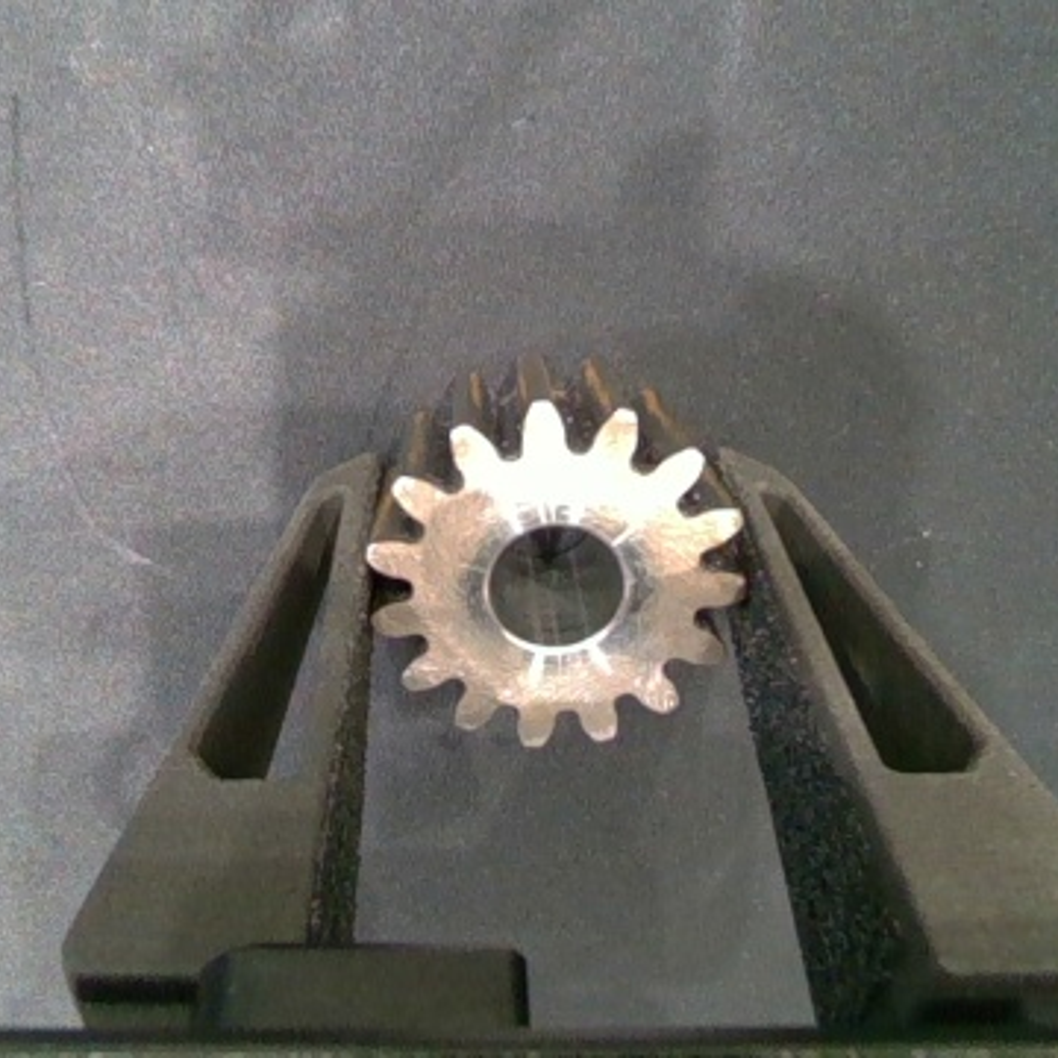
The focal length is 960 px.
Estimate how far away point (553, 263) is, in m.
0.114
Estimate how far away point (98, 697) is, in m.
0.140
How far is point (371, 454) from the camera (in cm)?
12.2
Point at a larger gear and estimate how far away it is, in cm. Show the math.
Pixel: (562, 489)
Opposite edges: (377, 573), (721, 573)
Apparent size = 721 - 377 = 344 px
True size ≈ 3.6 cm
Distance = focal length × true size / apparent size = 960 × 3.6 / 344 = 10.0 cm
